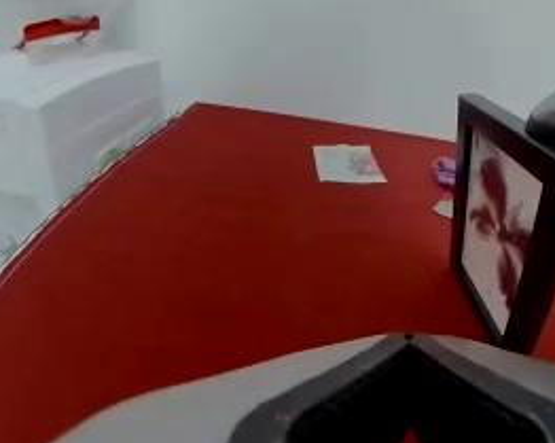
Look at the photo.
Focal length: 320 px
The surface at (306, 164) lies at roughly 16.3 inches from the camera.
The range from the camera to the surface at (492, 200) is 6.3 inches.
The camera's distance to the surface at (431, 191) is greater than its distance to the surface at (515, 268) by 9.1 inches.
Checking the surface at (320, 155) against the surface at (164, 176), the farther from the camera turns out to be the surface at (320, 155).
